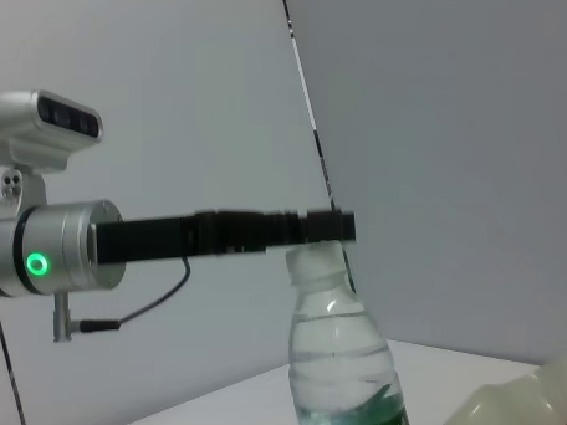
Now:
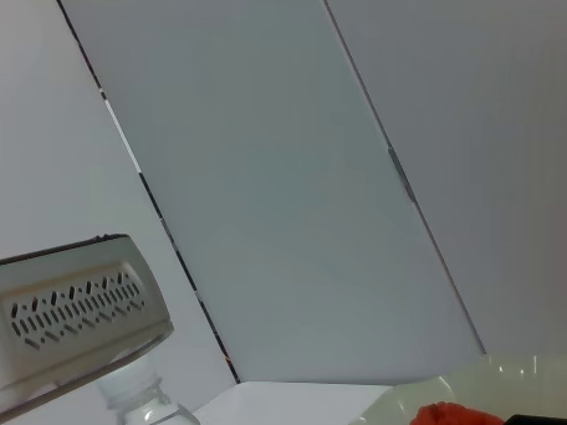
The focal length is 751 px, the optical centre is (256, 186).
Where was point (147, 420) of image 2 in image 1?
[329, 311]
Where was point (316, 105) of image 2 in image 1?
[530, 53]
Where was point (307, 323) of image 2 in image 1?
[459, 288]
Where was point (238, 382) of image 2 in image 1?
hidden
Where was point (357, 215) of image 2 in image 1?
[549, 179]
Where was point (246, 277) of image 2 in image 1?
[401, 231]
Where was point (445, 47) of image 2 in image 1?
out of view
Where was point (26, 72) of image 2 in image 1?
out of view
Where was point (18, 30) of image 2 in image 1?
out of view
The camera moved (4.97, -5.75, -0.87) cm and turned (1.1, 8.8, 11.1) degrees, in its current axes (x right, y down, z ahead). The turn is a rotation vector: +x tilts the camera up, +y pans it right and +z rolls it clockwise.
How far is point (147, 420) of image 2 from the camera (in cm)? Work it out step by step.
Match in image 1: (329, 311)
Lens distortion: small
Without the rotation = (329, 311) rotated by (-1.1, -8.8, -11.1) degrees = (238, 320)
Disparity in y = 320 - 420 = -100 px
Pixels from centre = 320 - 186 = 134 px
Depth = (focal length * move down - pixels from centre * move ahead) / disparity = (751 * (-5.75) - 134 * (-0.87)) / (-100) = (-4318.25 - (-116.58)) / (-100) = -4201.67 / (-100) = 42.0 cm
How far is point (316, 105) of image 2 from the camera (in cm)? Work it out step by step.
Match in image 1: (530, 53)
Lens distortion: small
Without the rotation = (530, 53) rotated by (-1.1, -8.8, -11.1) degrees = (378, 36)
Disparity in y = 36 - 105 = -69 px
Pixels from centre = 36 - 186 = -150 px
Depth = (focal length * move down - pixels from centre * move ahead) / disparity = (751 * (-5.75) - (-150) * (-0.87)) / (-69) = (-4318.25 - 130.5) / (-69) = -4448.75 / (-69) = 64.5 cm
